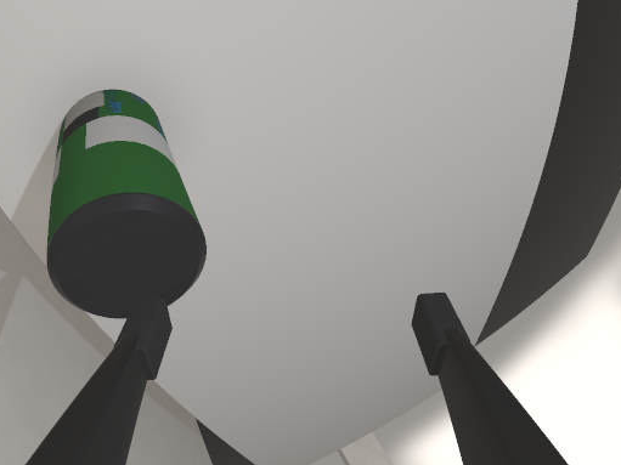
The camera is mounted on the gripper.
Give me the depth of the can at (119,209). (in centimeters) Tell me briefly. Maybe 12.5 cm.
Distance between the surface at (423,22) and the can at (119,209) please
(in centimeters) Answer in a sentence. It's about 26.6 cm.
Does the surface at (350,357) or the surface at (397,75) sit farther from the camera? Tell me briefly. The surface at (350,357), by depth.
